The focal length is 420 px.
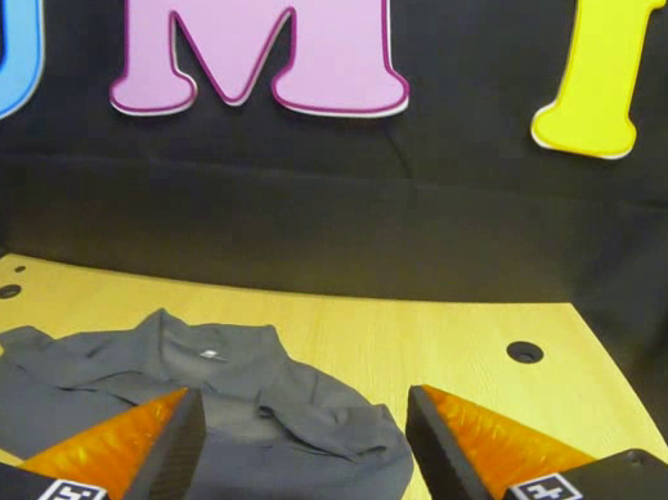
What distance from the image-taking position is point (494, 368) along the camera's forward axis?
0.482m

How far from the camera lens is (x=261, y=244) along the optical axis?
22.76 inches

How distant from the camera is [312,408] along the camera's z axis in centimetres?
38.4

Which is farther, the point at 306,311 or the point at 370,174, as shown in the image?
the point at 306,311

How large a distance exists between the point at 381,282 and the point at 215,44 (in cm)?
43.2

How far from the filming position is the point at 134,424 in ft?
0.362

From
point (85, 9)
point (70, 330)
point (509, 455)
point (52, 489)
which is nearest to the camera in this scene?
point (52, 489)

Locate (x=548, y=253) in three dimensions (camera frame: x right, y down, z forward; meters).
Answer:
(0.322, 0.012, 0.558)

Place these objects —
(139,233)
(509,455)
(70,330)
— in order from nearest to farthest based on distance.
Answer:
1. (509,455)
2. (70,330)
3. (139,233)

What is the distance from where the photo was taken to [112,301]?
1.891 feet

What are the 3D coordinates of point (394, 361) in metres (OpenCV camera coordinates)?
(0.078, 0.160, 0.498)

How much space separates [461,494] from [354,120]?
1.432 ft

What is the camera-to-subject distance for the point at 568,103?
414 millimetres

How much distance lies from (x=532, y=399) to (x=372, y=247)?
12.34 inches

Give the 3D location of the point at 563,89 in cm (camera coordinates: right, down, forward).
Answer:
(28.1, -20.9, 40.4)

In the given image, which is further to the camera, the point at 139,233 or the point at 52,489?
the point at 139,233

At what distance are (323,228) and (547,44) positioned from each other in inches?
15.56

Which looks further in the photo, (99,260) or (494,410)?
(99,260)

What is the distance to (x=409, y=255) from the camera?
574 mm

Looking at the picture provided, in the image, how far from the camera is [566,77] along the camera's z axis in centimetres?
39.5

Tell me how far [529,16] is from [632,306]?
547mm

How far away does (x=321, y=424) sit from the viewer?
366 mm

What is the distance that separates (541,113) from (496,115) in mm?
60
